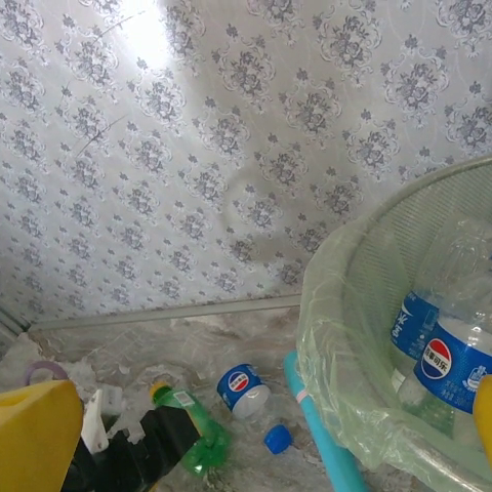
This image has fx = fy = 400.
If the blue-capped bottle at pixel column 248, row 399 is struck on the side facing toward the teal tube, which way does it get knocked from the camera's view, right or left? Return JSON.
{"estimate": "left"}

If the teal tube were removed, would the number of items to the right of the gripper, from the camera's view, go down? Return JSON.
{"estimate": "yes"}

